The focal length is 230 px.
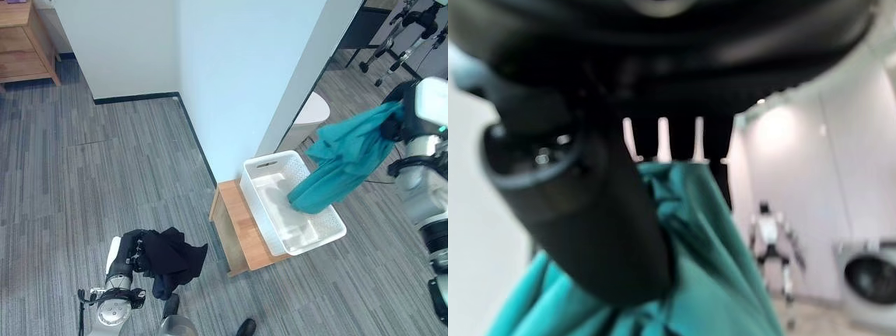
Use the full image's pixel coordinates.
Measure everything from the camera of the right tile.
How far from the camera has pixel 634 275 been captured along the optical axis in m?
0.082

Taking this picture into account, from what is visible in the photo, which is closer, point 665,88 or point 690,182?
point 665,88

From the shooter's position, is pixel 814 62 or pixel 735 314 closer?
pixel 814 62

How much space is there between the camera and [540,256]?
0.099m

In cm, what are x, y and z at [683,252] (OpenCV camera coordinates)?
(0.5, 3.5, 9.7)

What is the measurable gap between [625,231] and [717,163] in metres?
0.075

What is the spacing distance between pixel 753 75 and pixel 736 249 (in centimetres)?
7.4

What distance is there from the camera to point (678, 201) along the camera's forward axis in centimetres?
10.4

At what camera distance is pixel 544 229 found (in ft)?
0.227

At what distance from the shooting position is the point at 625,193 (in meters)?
0.073

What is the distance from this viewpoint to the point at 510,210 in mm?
70

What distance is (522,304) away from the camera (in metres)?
0.091

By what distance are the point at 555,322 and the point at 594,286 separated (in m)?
0.020

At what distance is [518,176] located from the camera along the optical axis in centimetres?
6.2

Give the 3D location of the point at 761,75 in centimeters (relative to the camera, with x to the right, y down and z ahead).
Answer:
(2.5, -2.6, 6.5)

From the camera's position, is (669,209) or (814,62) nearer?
(814,62)

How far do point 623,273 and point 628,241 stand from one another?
0.040 ft
